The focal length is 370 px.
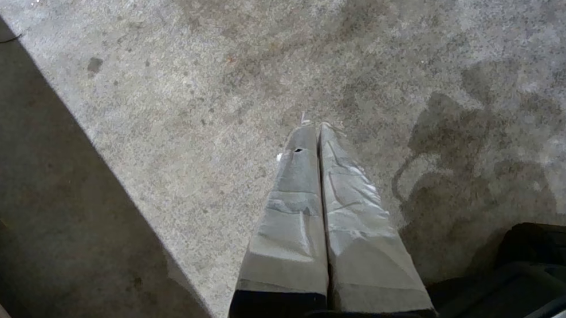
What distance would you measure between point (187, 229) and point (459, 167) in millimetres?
406

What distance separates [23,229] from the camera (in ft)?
1.832

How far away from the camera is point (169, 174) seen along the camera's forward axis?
539 mm

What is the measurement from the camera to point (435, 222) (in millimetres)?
543

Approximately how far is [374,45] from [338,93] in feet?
0.265

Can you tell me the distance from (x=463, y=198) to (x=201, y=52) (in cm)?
42.8

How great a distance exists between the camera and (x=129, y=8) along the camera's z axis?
0.502 meters

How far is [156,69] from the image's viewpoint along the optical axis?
51.5cm

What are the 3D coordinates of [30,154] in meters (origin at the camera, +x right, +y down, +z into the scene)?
(-0.372, -0.006, 0.540)

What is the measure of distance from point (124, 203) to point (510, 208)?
0.567m

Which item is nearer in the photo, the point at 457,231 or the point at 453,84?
the point at 453,84

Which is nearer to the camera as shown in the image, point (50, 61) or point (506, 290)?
point (506, 290)

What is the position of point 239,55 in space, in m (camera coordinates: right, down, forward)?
(-0.061, -0.143, 0.509)

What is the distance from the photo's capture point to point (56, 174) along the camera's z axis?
0.544m

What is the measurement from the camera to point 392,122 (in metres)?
0.520

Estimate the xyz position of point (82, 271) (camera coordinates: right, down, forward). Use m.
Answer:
(-0.308, 0.173, 0.567)

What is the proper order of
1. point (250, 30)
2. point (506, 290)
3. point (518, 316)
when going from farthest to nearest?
point (250, 30) > point (506, 290) > point (518, 316)

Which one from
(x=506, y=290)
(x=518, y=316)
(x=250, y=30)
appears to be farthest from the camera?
(x=250, y=30)

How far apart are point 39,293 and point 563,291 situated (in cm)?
67.6

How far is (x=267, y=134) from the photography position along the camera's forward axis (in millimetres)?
526

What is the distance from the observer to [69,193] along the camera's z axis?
0.548 m

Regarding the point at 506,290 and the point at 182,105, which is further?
the point at 182,105

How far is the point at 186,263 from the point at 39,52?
1.213 feet
